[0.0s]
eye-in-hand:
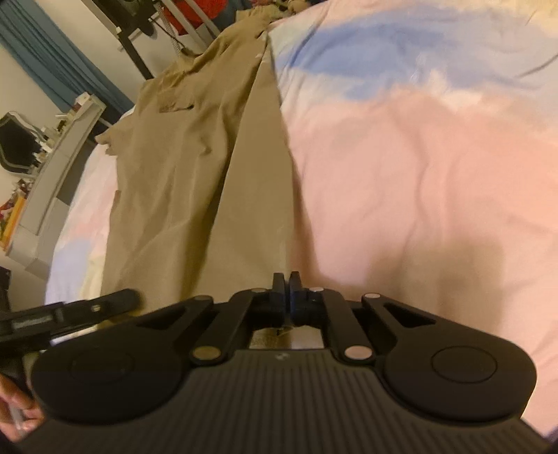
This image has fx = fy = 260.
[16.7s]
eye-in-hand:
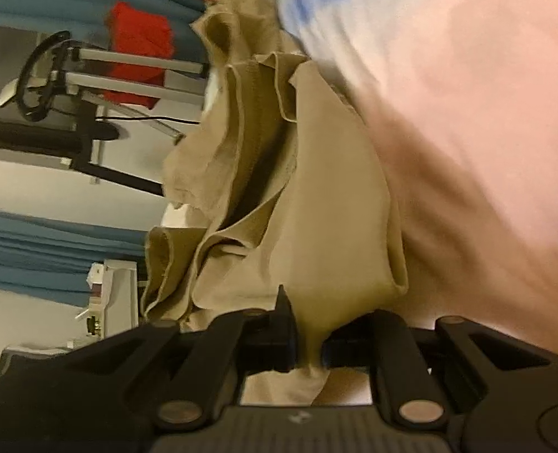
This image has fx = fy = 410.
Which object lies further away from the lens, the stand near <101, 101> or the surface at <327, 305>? The stand near <101, 101>.
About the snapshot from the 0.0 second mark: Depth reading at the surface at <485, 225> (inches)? Around 5.6 inches.
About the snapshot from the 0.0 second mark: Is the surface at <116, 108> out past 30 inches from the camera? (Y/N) Y.
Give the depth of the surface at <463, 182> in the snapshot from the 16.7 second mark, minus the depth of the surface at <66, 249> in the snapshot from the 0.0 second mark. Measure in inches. -11.3 inches.
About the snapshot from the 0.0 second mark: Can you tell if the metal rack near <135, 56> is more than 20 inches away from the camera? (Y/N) Y.
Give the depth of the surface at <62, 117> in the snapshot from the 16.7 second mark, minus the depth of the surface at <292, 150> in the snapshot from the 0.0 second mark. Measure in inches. 57.7 inches.
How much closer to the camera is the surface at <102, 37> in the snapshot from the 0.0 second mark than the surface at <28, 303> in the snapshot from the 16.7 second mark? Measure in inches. 32.1 inches.
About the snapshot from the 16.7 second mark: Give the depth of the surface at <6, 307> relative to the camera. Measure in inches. Around 73.2 inches.
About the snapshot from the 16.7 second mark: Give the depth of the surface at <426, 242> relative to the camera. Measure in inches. Around 6.3 inches.
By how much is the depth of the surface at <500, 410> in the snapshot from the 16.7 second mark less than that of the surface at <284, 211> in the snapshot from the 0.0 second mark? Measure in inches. 6.3 inches.
